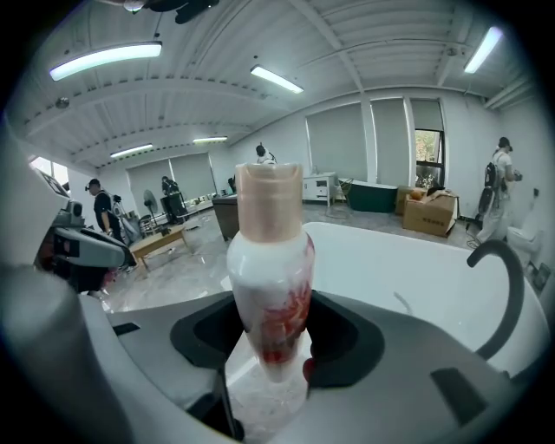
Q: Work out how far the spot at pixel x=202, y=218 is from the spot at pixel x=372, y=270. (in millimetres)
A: About 4761 mm.
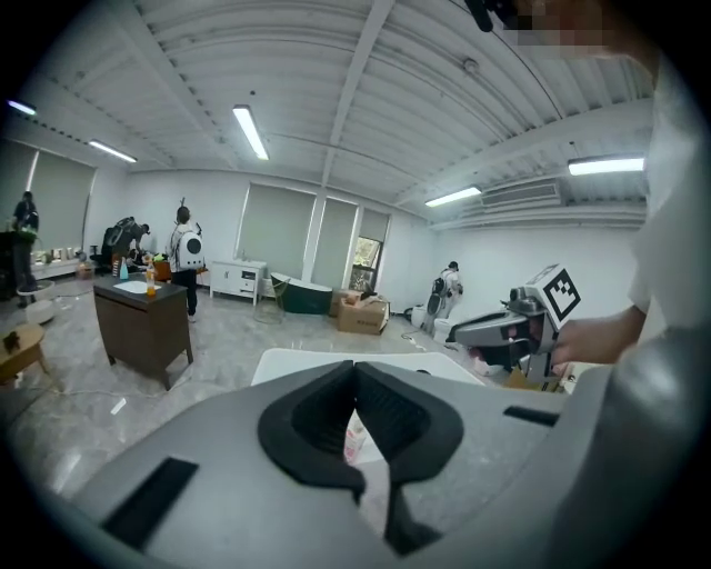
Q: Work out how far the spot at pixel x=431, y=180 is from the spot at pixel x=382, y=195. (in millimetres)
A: About 1440 mm.
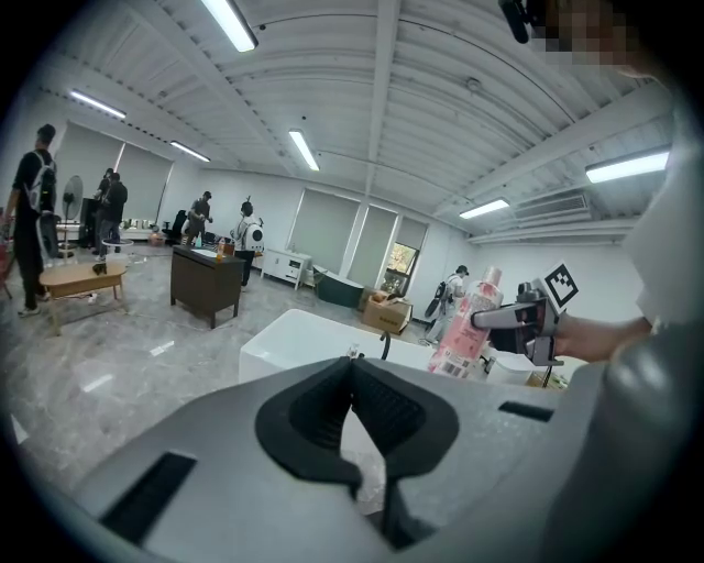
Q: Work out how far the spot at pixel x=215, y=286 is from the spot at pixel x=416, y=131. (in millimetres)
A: About 2991 mm.
